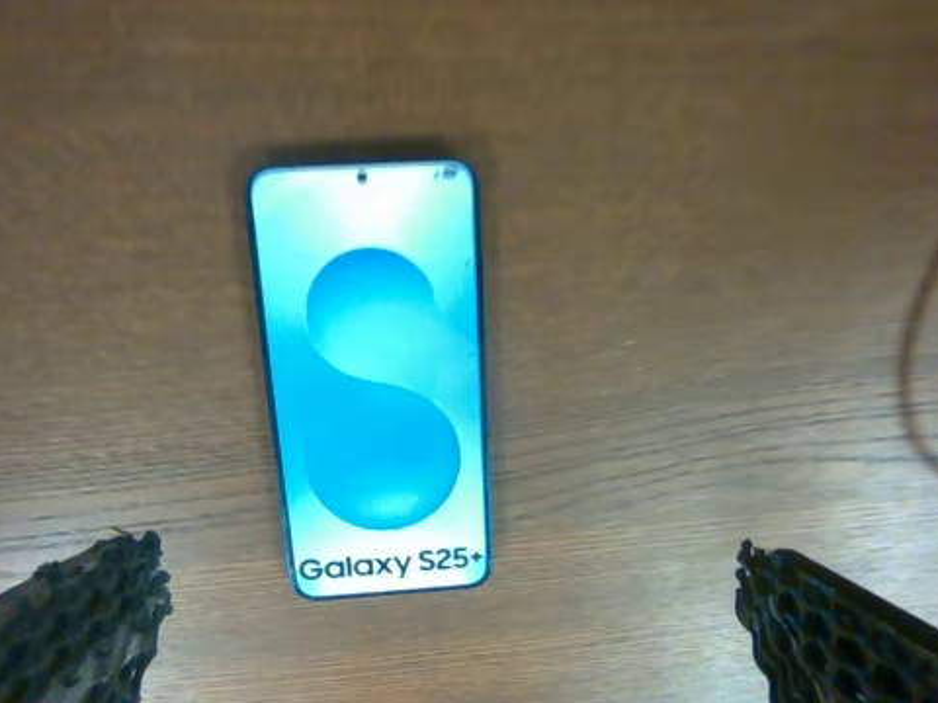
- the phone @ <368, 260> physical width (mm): 76
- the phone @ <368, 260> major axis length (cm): 15.6
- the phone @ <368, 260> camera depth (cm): 21.3
